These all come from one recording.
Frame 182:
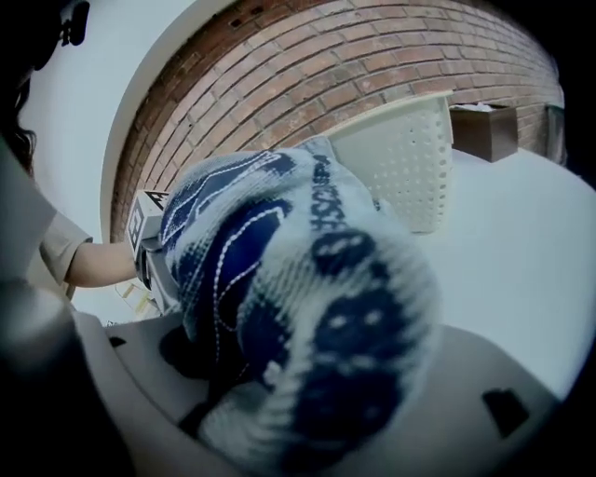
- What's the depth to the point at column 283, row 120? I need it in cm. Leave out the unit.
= 34.1
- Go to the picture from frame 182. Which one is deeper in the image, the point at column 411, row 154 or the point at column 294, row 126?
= point at column 294, row 126
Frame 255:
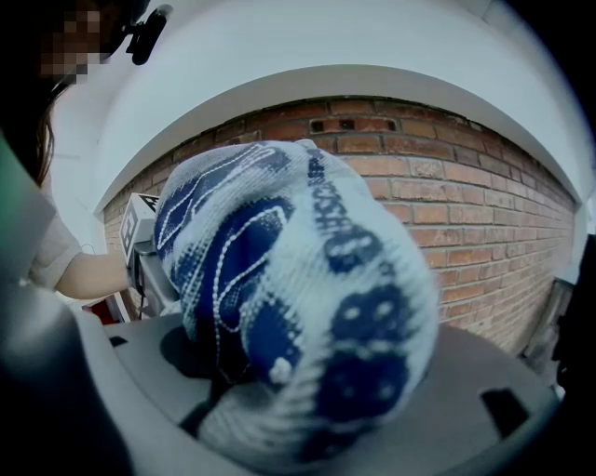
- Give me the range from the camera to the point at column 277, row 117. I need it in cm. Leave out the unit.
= 31.5
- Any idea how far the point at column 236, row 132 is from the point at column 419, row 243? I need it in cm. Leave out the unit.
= 58.8
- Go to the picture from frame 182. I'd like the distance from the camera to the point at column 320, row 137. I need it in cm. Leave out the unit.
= 31.6
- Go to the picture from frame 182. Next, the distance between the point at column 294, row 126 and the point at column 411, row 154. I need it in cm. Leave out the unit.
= 32.0
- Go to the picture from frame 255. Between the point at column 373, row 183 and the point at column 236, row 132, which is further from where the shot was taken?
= point at column 236, row 132
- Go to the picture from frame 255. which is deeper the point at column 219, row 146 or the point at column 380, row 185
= point at column 219, row 146
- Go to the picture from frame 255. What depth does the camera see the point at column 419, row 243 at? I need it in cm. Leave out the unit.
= 27.8
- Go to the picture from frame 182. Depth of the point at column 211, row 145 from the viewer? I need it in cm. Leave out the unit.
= 38.5
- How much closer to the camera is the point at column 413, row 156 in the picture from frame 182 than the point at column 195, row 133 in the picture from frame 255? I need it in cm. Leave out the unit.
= 10.2
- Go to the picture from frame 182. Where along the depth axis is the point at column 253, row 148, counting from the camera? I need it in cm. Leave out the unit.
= 39.6
